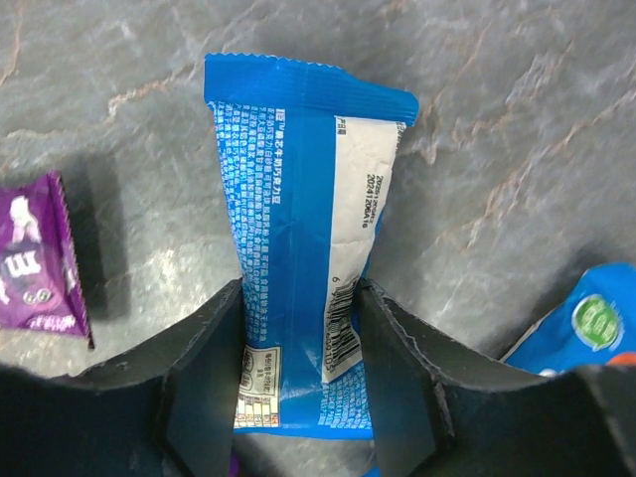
Query: is pixel (19, 264) more distant from the lens than the blue packet at (308, 199)
Answer yes or no.
Result: Yes.
Query: How far does the camera sit from pixel (488, 165) in cm?
Result: 14.5 cm.
Query: How long would a straight line from the blue packet at (308, 199) to pixel (62, 118) be in cm?
Result: 9.8 cm.
Query: I'd like the distance from the camera to pixel (183, 447). In cm, please.
Result: 6.5 cm.
Query: Report the depth value at pixel (62, 118). In cm, please.
Result: 14.8 cm.
